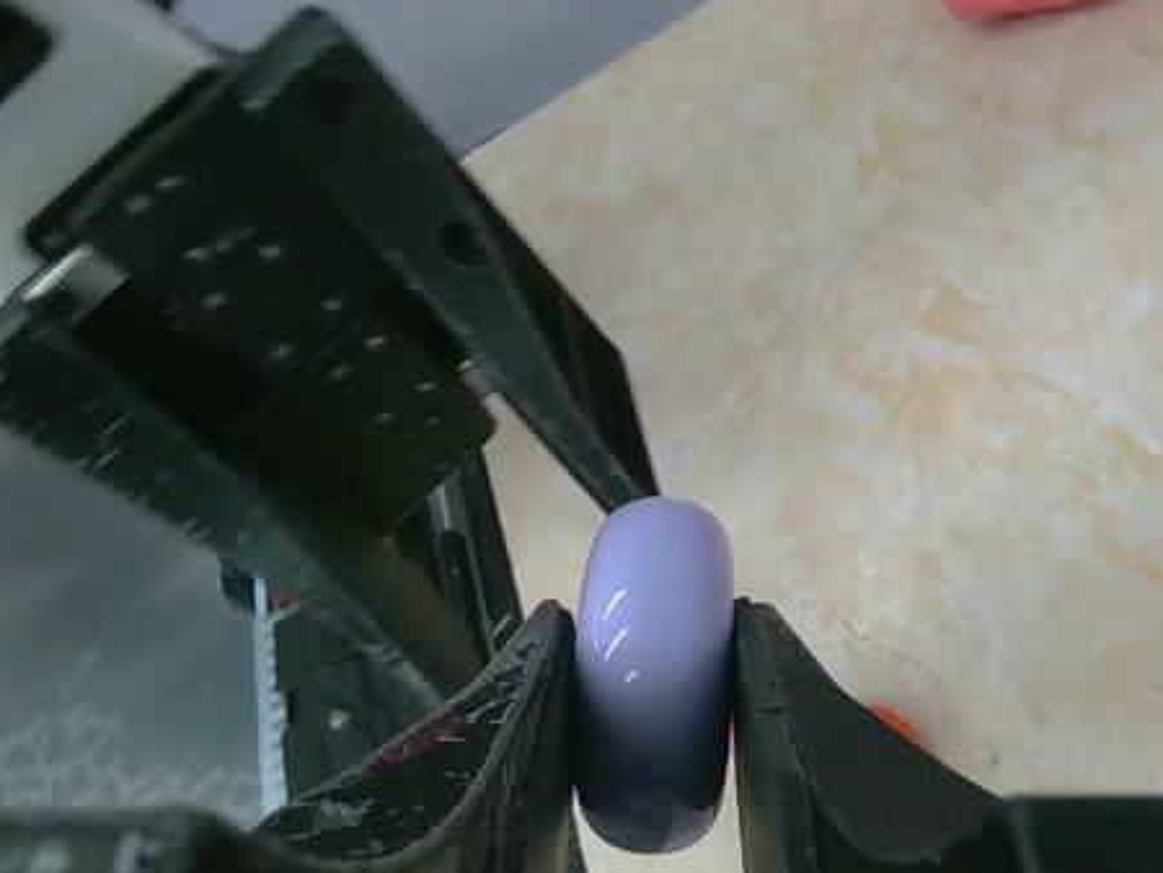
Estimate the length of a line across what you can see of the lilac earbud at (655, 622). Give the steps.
True span ≈ 4.5 cm
Edge pixels: (655, 499), (655, 851)
Apparent span = 851 - 499 = 352 px
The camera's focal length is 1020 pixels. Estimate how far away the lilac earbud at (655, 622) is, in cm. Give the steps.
Depth = focal length * true span / apparent span = 1020 * 4.5 / 352 = 13.0 cm
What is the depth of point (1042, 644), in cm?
37.8
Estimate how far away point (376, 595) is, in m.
0.20
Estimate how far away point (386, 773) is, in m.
0.09
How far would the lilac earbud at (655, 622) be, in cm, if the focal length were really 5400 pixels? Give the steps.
Depth = focal length * true span / apparent span = 5400 * 4.5 / 352 = 69.0 cm
